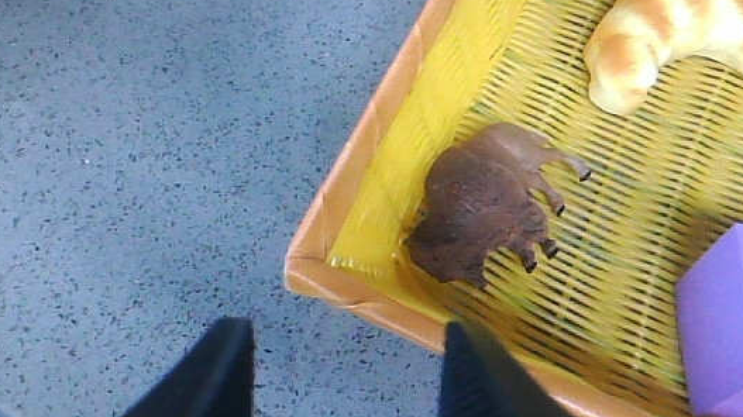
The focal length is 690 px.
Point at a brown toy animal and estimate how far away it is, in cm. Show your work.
Position in the image: (484, 209)
Edge pixels: (425, 180), (546, 231)
Span in pixels = sqrt((546 - 425)**2 + (231 - 180)**2) = 131 px
Physical span ~ 5.5 cm
Distance = focal length * physical span / span in pixels = 690 * 5.5 / 131 = 29.0 cm
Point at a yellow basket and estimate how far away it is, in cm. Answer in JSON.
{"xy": [702, 159], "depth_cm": 34.4}
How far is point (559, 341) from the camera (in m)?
0.297
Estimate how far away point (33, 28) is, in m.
0.363
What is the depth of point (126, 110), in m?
0.347
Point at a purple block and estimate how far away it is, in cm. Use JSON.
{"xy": [740, 296], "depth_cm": 25.6}
